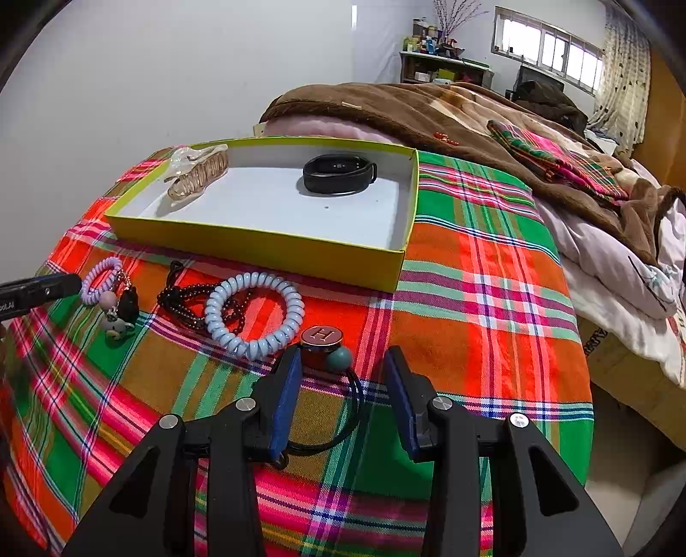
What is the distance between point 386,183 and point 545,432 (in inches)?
9.07

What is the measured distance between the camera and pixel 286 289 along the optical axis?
0.481 ft

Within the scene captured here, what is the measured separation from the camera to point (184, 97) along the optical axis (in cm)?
66.7

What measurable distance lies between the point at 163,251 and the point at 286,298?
0.127 metres

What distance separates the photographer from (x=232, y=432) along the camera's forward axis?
0.062m

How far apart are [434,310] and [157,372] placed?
16.2cm

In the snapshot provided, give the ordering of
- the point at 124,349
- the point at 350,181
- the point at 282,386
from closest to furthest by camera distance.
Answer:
the point at 282,386, the point at 124,349, the point at 350,181

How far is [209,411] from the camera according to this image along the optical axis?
108 millimetres

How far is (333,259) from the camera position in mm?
140

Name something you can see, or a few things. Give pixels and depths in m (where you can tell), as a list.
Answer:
- pale blue coil tie [215,309]
- brown button [322,336]: 0.118 m
- box [257,249]: 0.149 m
- purple coil [101,279]
- brown blanket [386,112]: 0.413 m
- small grey charm [114,328]

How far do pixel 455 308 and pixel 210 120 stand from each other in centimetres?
114.8

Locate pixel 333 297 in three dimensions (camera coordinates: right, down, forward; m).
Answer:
(-0.004, 0.006, 0.151)

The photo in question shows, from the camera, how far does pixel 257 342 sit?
4.68 inches

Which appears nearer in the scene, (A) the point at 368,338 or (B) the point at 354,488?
(B) the point at 354,488

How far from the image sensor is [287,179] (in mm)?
238

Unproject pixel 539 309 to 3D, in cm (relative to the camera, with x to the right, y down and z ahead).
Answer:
(13.1, 1.5, 13.9)

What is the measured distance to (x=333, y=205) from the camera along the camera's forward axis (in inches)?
8.07

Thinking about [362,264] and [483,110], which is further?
[483,110]
